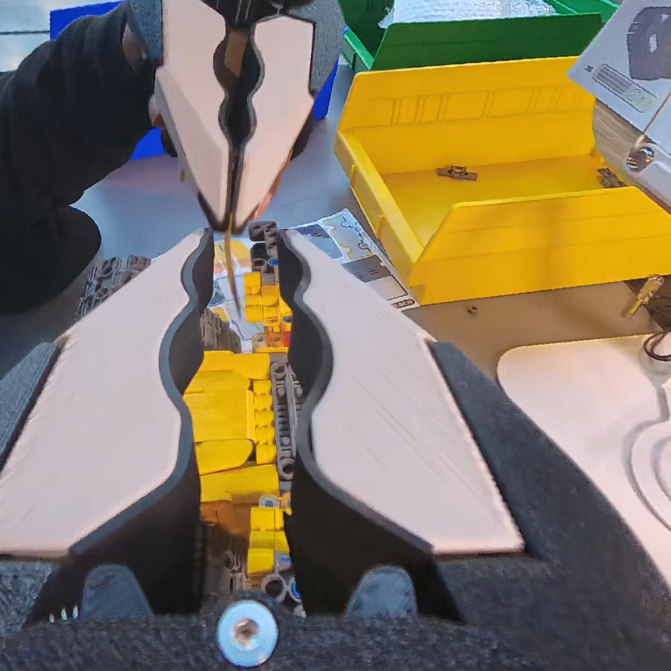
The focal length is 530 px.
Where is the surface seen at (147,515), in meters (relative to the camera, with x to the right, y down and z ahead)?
(-0.024, 0.022, 0.066)

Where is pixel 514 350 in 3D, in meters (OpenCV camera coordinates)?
(0.120, 0.007, 0.398)

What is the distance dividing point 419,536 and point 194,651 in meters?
0.029

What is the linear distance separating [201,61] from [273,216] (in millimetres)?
298

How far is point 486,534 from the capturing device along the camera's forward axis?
7.1 centimetres

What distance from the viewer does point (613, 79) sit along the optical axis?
0.998 ft

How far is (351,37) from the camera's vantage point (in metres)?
0.669

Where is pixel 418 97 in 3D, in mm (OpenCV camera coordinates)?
(74, -225, 498)

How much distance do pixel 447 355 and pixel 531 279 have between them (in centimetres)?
35.8

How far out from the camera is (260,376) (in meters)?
0.240

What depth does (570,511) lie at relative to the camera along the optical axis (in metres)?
0.075

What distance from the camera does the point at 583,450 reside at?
350mm

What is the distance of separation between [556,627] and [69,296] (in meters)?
0.406

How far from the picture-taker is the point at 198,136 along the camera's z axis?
17.5cm

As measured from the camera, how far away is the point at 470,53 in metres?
0.613

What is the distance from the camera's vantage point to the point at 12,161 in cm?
32.5
